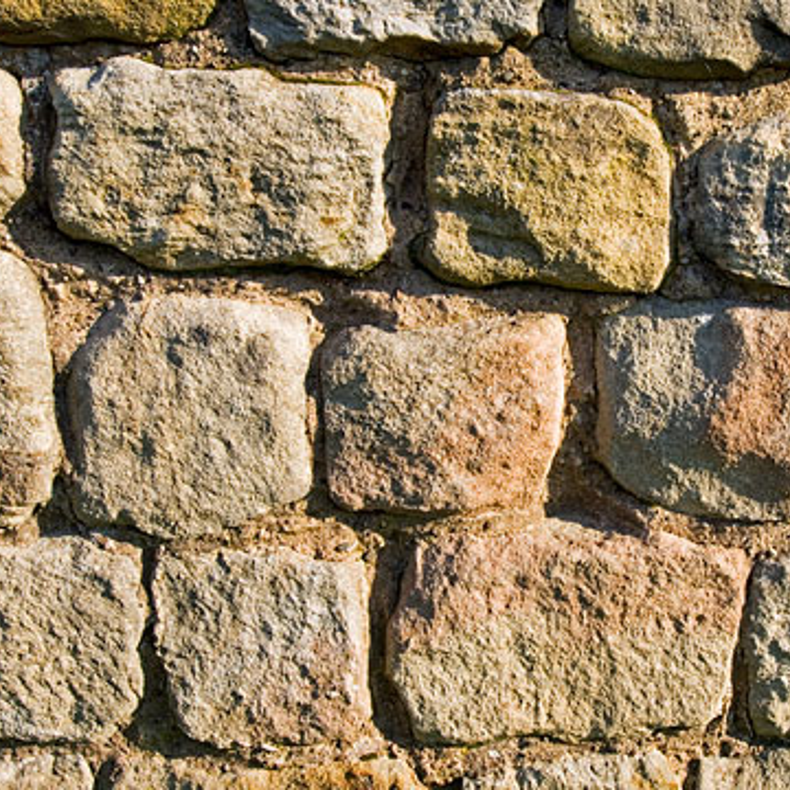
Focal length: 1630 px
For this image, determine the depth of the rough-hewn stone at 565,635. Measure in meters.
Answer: About 1.59m.
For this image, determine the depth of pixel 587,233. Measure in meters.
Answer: About 1.56m.
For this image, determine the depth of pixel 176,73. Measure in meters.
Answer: About 1.51m.
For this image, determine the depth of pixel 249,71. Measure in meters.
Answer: About 1.53m.
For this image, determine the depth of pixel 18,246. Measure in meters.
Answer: About 1.54m.
